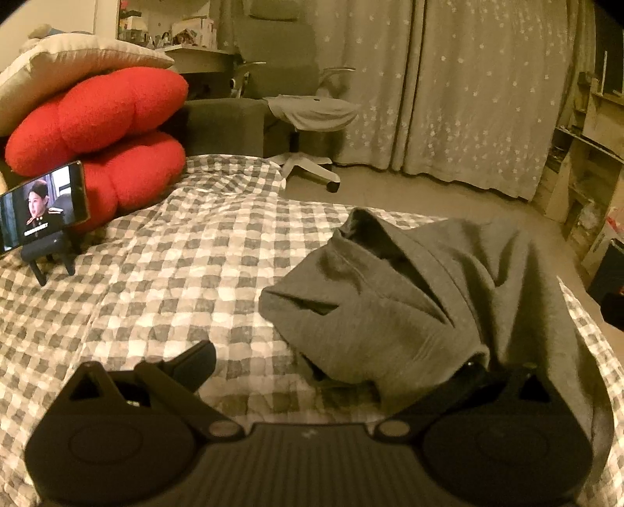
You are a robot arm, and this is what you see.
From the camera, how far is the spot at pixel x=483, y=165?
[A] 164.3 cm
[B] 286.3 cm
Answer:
A
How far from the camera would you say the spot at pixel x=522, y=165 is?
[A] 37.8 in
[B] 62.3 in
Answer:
B
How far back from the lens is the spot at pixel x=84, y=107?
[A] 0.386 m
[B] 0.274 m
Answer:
B
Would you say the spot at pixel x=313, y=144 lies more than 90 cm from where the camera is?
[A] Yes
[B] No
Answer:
A
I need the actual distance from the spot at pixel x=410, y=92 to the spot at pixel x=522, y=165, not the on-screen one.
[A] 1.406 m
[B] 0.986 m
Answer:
B
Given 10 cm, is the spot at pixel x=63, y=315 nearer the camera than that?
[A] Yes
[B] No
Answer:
B
